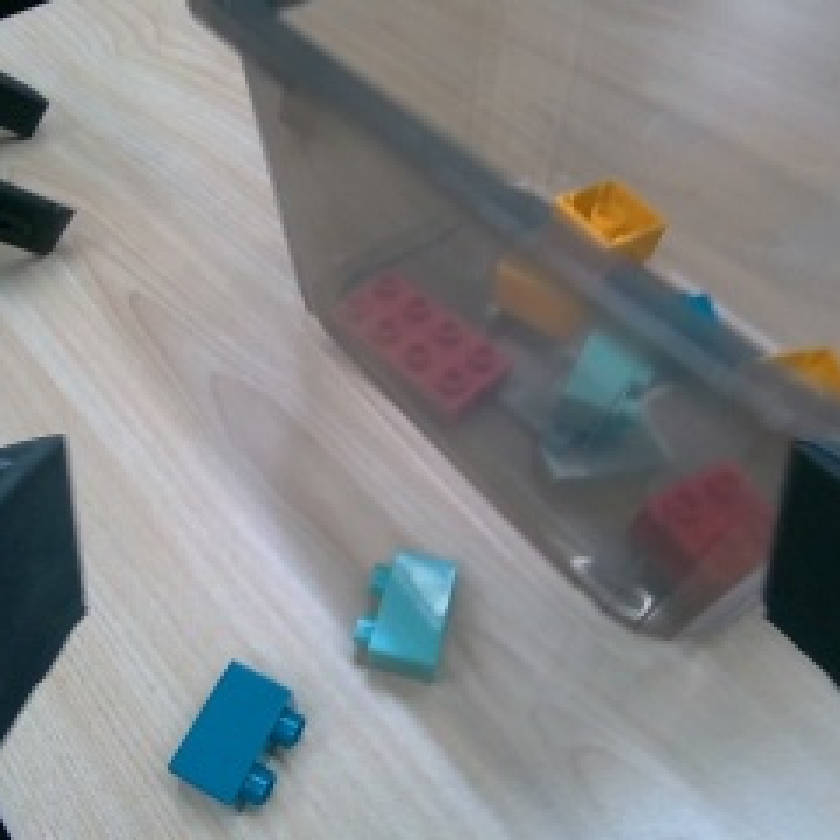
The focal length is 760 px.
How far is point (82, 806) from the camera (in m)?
0.201
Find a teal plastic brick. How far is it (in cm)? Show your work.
Pixel: (400, 635)
Edge pixels: (390, 671), (419, 555)
Span in the image = √((419 − 390)² + (671 − 555)²) = 120 px
Real span ≈ 3.3 cm
Distance = focal length × real span ÷ span in the image = 760 × 3.3 ÷ 120 = 20.9 cm
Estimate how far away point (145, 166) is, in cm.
36.5
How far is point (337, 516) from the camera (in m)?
0.249
